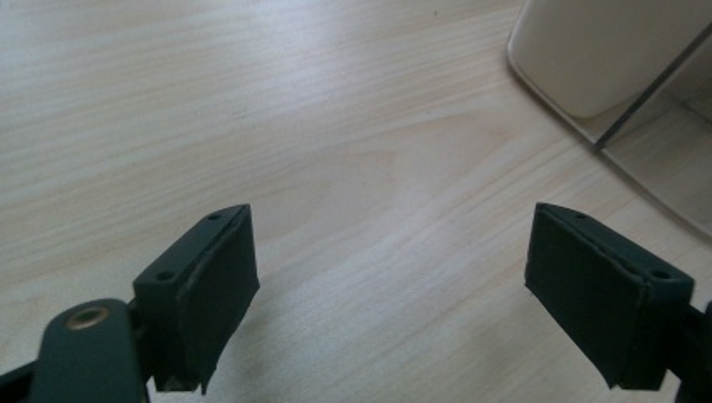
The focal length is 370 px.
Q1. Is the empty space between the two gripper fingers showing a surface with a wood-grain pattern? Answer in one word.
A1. Yes

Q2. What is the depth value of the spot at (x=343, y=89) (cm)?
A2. 16.8cm

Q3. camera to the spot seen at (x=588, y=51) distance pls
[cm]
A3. 14.3cm

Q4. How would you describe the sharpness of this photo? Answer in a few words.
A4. Slightly soft and grainy

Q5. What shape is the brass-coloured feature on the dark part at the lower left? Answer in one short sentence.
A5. It is round, like a small ring.

